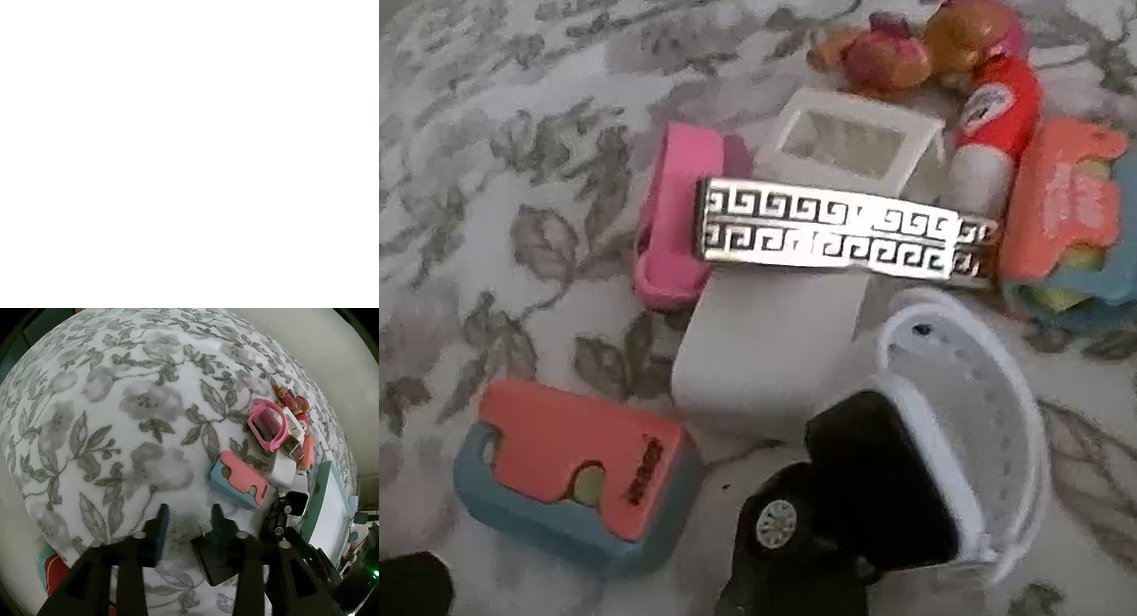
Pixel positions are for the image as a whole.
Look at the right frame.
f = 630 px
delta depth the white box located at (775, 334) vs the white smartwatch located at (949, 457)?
4 centimetres
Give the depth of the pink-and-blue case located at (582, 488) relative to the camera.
15 centimetres
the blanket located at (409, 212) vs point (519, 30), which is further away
Point (519, 30)
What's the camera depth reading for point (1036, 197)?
16 centimetres
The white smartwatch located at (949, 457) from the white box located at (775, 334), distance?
5 centimetres
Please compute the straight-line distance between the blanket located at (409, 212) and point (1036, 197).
29 centimetres
